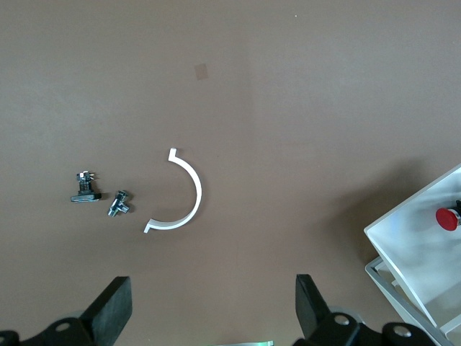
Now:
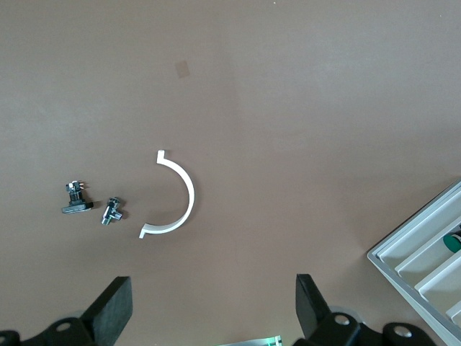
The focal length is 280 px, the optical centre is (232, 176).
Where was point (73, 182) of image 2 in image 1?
[84, 172]
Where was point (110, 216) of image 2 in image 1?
[117, 209]
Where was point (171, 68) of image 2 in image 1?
[191, 69]
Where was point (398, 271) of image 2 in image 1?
[395, 285]
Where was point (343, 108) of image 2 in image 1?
[353, 122]
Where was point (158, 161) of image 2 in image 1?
[170, 159]
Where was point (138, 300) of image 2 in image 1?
[136, 294]
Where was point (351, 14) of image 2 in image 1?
[368, 33]
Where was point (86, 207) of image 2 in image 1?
[94, 197]
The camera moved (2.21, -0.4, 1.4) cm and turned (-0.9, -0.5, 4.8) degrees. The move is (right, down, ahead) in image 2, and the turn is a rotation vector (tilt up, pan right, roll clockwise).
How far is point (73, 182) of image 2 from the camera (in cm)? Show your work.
Same point in image 1: (84, 172)
Lens distortion: small
Corrected for the turn = (84, 172) rotated by (0.9, 0.5, -4.8) degrees = (87, 180)
Shift in x = 87 - 73 = 14 px
Pixels from centre = 87 - 232 = -145 px
Depth = (focal length * move right - pixels from centre * move ahead) / shift = (280 * 2.21 - (-145) * 1.4) / 14 = (618.8 - (-203)) / 14 = 821.8 / 14 = 58.7 cm
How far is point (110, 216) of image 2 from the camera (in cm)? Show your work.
Same point in image 1: (117, 209)
Lens distortion: small
Corrected for the turn = (117, 209) rotated by (0.9, 0.5, -4.8) degrees = (123, 214)
Shift in x = 123 - 110 = 13 px
Pixels from centre = 123 - 232 = -109 px
Depth = (focal length * move right - pixels from centre * move ahead) / shift = (280 * 2.21 - (-109) * 1.4) / 13 = (618.8 - (-152.6)) / 13 = 771.4 / 13 = 59.3 cm
